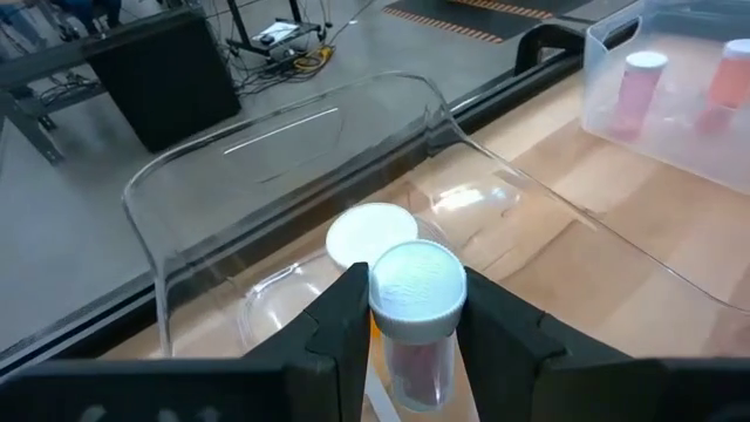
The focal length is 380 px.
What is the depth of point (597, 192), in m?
0.275
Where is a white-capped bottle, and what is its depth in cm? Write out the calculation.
Position in the image: (416, 317)
Endpoints: (377, 325), (457, 325)
Span in pixels = 457 - 377 = 80 px
Real span: about 1.9 cm
Distance from the camera = focal length * real span / span in pixels = 380 * 1.9 / 80 = 9.0 cm
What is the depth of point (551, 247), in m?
0.247
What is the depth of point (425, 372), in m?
0.105
